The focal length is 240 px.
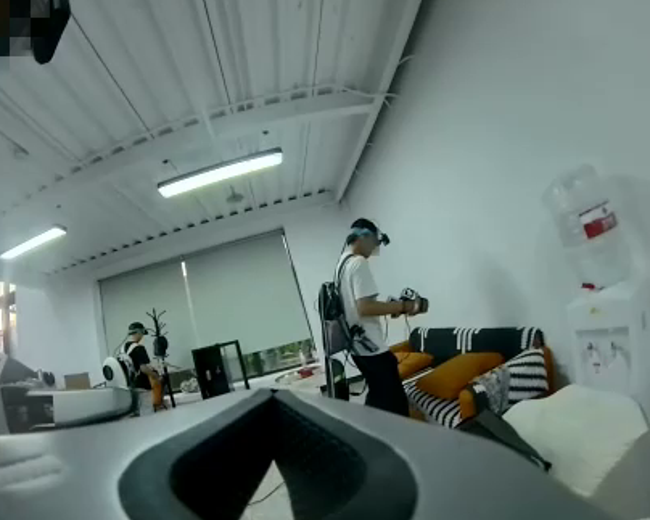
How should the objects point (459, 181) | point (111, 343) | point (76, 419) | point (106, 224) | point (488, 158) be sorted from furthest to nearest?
point (111, 343), point (106, 224), point (459, 181), point (488, 158), point (76, 419)

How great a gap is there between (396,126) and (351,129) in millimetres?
607

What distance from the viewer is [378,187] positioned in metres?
2.828

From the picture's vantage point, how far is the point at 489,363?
138.9 cm

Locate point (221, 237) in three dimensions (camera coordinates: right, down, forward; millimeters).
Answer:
(-1592, -362, 3492)

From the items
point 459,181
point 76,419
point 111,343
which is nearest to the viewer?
point 76,419

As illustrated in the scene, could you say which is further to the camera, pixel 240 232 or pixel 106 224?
pixel 240 232

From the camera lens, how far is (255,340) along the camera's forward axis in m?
3.362

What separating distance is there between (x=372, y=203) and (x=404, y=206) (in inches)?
27.52

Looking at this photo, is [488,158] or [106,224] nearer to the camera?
[488,158]

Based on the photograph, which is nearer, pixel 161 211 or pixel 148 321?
pixel 161 211

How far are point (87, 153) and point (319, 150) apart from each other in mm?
2415

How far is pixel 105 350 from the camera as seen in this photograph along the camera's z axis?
108.11 inches

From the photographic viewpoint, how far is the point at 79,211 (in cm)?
187.8

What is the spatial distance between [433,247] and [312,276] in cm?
189.1

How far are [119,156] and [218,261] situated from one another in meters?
2.197

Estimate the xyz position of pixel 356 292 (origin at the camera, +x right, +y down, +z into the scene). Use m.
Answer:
(0.183, 0.185, 1.407)

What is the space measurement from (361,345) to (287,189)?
8.549 ft

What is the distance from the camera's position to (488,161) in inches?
54.28

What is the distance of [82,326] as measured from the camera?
2.667 m

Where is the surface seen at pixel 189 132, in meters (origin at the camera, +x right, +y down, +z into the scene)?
(-1.100, -1.102, 1.700)

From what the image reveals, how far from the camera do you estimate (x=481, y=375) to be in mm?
1108

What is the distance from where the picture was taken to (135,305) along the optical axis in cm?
310.6
